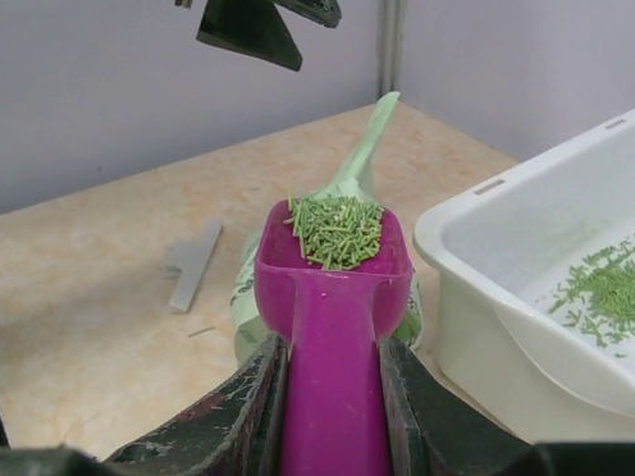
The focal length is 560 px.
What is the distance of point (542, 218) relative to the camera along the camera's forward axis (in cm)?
52.0

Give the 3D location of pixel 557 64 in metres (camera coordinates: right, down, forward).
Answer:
(0.324, -0.233, 0.735)

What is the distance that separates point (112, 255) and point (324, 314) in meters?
0.544

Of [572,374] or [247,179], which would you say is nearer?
[572,374]

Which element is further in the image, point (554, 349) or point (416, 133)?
point (416, 133)

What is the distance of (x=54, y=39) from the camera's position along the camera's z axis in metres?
0.698

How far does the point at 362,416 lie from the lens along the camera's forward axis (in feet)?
0.371

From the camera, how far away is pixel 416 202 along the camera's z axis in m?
0.719

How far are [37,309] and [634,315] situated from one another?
1.976ft

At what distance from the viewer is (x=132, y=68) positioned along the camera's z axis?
2.506ft

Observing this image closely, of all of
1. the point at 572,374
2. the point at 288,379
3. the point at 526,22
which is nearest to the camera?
the point at 288,379

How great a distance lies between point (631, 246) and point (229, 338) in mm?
475

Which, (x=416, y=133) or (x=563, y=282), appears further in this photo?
(x=416, y=133)

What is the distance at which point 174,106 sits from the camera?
0.822 meters

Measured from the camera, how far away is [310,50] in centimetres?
91.1

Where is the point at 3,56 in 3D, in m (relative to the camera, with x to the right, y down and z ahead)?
(-0.363, -0.209, 0.677)

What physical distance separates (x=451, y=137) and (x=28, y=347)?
643 mm

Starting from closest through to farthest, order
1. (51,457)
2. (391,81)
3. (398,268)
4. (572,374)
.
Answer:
(51,457), (398,268), (572,374), (391,81)

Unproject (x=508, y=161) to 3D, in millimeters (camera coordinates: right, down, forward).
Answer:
(282, -112, 803)

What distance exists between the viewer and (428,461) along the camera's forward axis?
6.9cm

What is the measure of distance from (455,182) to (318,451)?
0.690m

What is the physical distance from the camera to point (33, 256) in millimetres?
640

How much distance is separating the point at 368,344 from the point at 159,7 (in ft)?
2.376
